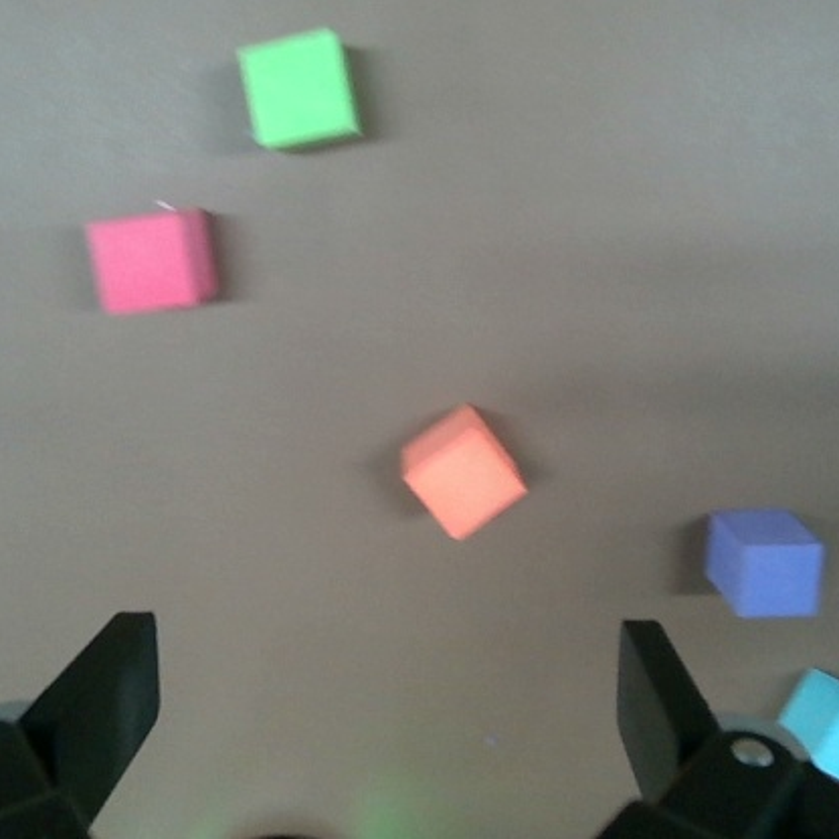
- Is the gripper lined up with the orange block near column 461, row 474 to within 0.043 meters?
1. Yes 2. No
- 2
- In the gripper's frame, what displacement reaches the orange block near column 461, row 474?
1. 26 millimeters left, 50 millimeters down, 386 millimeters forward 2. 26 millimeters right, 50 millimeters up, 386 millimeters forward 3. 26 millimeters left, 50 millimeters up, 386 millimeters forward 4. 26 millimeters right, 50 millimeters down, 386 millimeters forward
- 4
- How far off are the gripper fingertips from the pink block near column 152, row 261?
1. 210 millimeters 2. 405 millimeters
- 2
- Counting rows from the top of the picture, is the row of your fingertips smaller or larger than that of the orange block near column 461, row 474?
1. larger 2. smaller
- 1
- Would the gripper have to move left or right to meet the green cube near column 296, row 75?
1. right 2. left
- 2
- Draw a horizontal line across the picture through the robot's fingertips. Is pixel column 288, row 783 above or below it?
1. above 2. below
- 2
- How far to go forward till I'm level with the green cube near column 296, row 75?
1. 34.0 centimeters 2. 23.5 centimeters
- 1
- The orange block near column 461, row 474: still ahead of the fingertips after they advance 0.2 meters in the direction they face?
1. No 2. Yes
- 2
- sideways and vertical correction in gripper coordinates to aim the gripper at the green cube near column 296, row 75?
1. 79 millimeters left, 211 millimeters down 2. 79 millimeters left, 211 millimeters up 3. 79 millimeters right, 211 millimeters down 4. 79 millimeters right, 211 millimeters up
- 2
